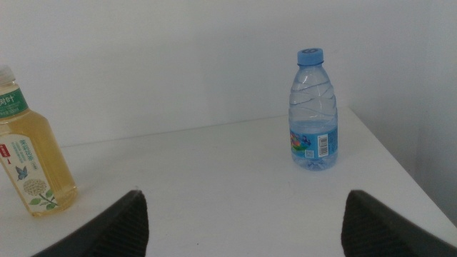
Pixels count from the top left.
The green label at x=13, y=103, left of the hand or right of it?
left
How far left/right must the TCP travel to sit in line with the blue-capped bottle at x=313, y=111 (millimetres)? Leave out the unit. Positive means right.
100
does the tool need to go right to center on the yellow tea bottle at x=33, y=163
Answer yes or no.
no
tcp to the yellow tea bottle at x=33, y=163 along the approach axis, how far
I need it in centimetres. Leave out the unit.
28.3
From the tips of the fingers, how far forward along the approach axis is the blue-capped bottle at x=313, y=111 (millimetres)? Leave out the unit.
294
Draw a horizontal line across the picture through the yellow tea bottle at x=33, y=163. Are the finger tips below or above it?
below
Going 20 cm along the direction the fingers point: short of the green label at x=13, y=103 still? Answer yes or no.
yes
